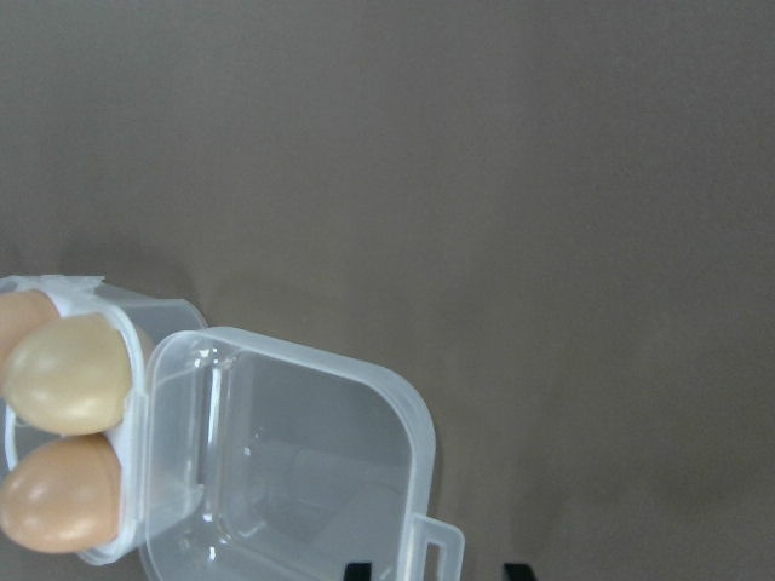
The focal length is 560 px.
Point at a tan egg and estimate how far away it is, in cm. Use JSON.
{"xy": [68, 374], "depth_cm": 18.7}
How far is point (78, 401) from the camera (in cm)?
18.8
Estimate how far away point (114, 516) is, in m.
0.200
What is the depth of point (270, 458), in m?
0.209
